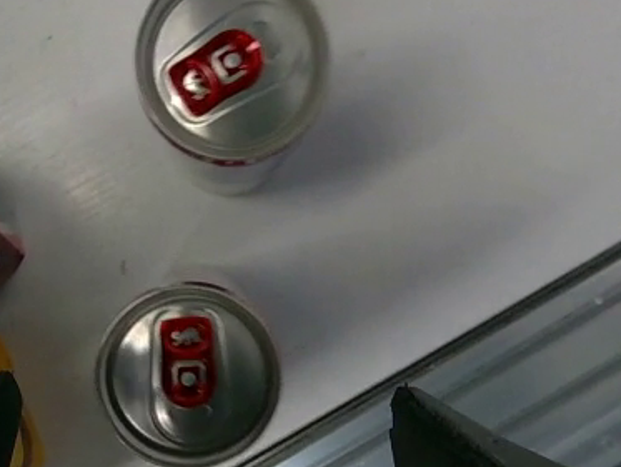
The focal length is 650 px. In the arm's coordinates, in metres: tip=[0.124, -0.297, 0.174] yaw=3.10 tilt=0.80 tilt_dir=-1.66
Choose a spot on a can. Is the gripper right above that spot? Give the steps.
Can: pixel (233, 60)
Spot straight below the gripper: (202, 377)
Offset right in the picture: about 0.008 m
Offset up in the picture: about 0.083 m
Picture right, in the arm's axes = (cos(yaw), sin(yaw)) = (cos(3.10), sin(3.10)) = (-0.999, 0.042)
Picture up, in the arm's axes = (-sin(yaw), cos(yaw)) = (-0.042, -0.999)
Move = offset right * picture right + offset up * picture up = 0.008 * (-0.999, 0.042) + 0.083 * (-0.042, -0.999) = (-0.011, -0.083) m
New position = tip + move = (0.124, -0.297) + (-0.011, -0.083) = (0.113, -0.380) m
Distance to move = sqrt((-0.011)^2 + (-0.083)^2) = 0.084 m
Lined up (within 0.02 m)? 0.084 >= 0.02, so no
